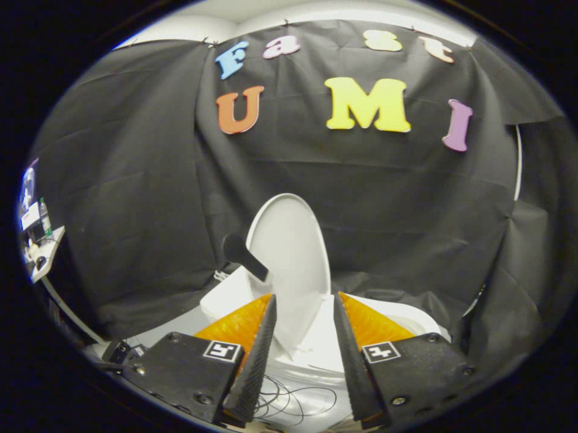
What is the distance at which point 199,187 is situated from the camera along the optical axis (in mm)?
1280

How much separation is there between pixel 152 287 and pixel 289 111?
1538 millimetres

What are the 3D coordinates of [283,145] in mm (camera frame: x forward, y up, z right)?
(1031, 462, -40)

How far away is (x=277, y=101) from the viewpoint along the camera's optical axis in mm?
930

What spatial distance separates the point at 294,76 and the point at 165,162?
3.148 feet

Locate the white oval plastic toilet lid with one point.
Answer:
[291, 259]

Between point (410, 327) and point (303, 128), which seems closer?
point (410, 327)

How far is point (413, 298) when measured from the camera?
0.976 m

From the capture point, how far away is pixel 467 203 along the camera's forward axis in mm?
677

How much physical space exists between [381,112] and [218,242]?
144.2 cm

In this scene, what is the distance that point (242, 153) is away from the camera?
3.848 feet

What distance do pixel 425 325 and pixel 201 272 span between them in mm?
1415

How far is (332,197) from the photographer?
1.032 meters

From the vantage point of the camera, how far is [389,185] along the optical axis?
0.866 metres

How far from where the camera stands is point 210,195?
1.337 meters

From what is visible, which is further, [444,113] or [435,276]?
[435,276]

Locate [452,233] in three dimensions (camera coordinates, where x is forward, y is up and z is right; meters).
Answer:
(0.768, -0.101, 0.879)

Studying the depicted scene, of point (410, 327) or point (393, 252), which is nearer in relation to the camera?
point (410, 327)
